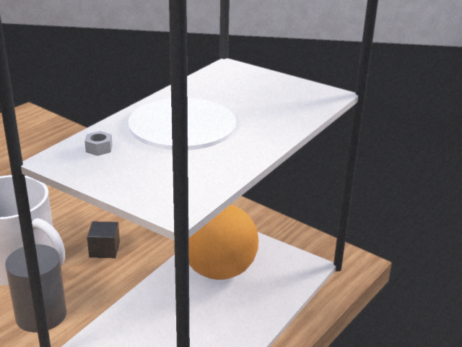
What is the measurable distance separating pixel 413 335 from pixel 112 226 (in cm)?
132.0

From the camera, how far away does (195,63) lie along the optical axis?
3491mm

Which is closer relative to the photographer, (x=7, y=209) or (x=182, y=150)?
(x=182, y=150)

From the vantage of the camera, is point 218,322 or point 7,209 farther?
point 7,209

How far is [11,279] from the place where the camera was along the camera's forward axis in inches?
24.17

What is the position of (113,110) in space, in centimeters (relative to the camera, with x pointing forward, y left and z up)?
(299.0, 51.8, 27.6)

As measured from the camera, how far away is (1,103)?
0.473 m

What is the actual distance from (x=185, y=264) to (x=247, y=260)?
0.804 ft

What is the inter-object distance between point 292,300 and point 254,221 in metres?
0.150

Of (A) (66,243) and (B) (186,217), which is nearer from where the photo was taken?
(B) (186,217)

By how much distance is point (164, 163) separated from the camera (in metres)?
0.510

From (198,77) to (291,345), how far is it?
26.9 cm

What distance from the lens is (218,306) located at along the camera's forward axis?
2.191 ft

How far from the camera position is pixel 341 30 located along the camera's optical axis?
382.4cm

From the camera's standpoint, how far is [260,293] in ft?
2.251

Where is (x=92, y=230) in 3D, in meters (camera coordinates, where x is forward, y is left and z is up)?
(0.734, 0.151, -0.061)

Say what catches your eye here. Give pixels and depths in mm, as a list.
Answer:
- cylinder [48, 283]: 619 mm
- cube [103, 239]: 726 mm

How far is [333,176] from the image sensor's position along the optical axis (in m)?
2.549
